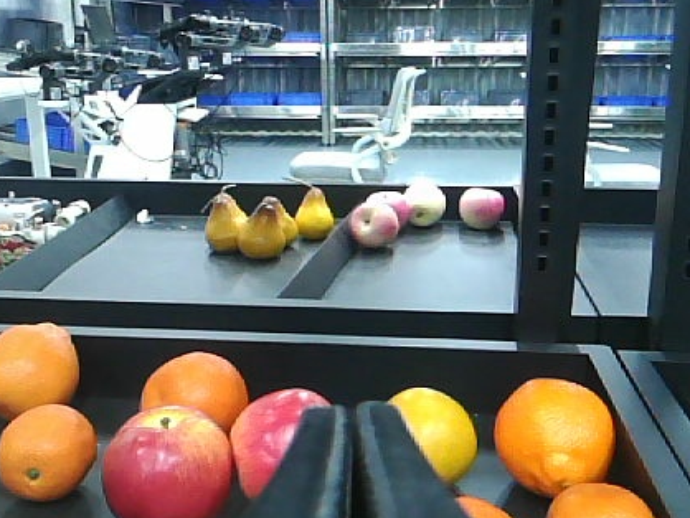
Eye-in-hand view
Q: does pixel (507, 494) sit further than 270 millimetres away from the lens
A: Yes.
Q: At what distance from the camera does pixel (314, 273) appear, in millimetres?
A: 1159
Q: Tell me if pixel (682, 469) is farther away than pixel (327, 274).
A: No.
